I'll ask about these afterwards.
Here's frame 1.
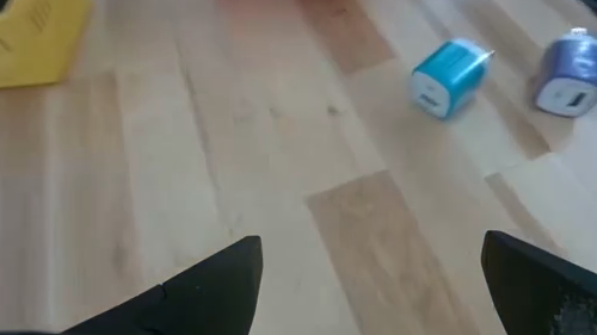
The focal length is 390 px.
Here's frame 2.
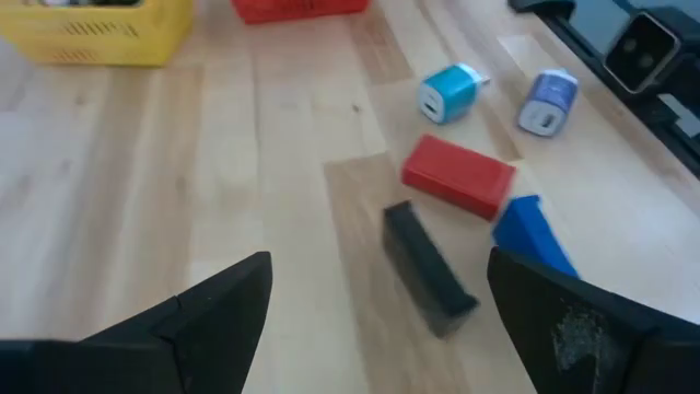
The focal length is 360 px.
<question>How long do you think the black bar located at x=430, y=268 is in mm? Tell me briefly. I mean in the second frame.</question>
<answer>Best guess, 60 millimetres.</answer>
